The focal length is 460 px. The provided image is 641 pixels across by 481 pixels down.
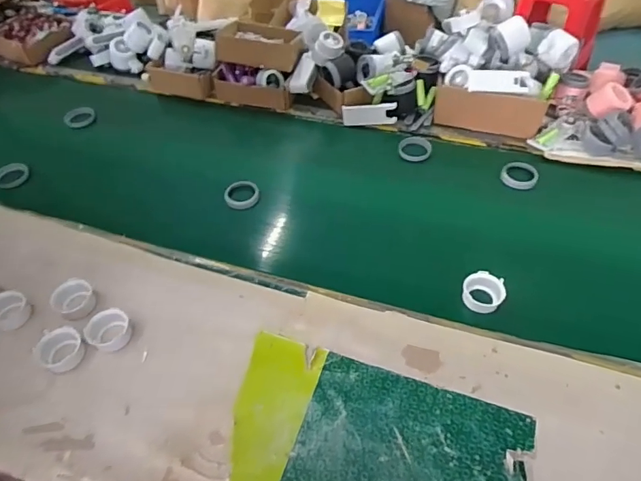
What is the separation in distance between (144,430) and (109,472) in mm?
53

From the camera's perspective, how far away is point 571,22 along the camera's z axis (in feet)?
6.56

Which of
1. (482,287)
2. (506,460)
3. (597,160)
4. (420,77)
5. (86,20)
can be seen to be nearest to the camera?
(506,460)

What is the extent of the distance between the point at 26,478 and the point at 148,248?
0.33 metres

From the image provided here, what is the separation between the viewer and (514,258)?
0.88 metres

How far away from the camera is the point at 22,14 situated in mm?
1183

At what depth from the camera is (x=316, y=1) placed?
1.83 metres

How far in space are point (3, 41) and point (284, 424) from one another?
3.991 ft

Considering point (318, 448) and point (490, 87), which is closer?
point (318, 448)

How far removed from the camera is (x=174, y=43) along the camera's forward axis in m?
0.98

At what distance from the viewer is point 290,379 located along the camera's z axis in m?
0.55

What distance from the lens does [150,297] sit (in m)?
0.64

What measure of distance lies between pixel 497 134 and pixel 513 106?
57 millimetres

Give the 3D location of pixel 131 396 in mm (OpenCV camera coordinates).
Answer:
(-228, 189, 543)

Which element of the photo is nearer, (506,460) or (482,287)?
(506,460)

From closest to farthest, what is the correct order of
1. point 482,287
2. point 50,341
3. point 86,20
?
point 50,341
point 482,287
point 86,20

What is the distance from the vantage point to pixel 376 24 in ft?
8.05

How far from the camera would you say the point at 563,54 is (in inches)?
32.64

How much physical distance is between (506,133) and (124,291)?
714mm

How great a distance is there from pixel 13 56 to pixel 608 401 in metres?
1.39

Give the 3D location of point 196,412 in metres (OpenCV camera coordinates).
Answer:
(-0.145, 0.201, 0.525)

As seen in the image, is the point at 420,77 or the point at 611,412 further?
the point at 420,77

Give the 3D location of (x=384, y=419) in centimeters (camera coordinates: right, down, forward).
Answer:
(7.3, 20.7, 52.2)
